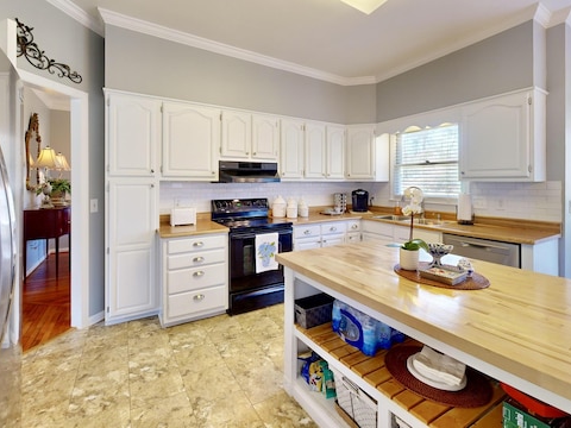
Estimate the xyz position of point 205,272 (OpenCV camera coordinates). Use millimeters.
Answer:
(-782, 569, 2848)

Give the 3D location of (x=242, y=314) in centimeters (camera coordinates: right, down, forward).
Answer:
(-45, 103, 303)

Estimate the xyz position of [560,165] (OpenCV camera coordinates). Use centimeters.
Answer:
(247, -43, 279)

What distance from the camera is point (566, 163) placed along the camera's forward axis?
278 centimetres

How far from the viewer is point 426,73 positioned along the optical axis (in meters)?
3.66

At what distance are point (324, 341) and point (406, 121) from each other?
3.20 meters

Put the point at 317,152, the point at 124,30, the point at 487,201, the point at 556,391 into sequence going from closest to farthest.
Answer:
the point at 556,391, the point at 124,30, the point at 487,201, the point at 317,152

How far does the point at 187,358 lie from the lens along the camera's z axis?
2241 millimetres

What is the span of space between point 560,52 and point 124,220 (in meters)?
4.26

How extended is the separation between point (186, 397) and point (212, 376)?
0.78 ft

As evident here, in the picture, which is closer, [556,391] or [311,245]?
[556,391]

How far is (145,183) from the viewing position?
2.80m

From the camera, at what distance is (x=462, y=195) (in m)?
3.39

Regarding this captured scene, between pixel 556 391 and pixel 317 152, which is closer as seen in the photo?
pixel 556 391

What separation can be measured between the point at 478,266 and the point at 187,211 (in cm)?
252

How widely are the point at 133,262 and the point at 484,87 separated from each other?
388 centimetres

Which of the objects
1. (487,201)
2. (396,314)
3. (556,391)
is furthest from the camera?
(487,201)

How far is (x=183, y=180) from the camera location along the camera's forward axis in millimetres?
3032

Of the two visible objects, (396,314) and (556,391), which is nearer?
(556,391)

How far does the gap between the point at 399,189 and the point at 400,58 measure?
168cm

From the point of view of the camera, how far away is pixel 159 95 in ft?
9.51

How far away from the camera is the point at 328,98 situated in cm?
420

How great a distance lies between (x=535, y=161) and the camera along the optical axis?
2783 mm
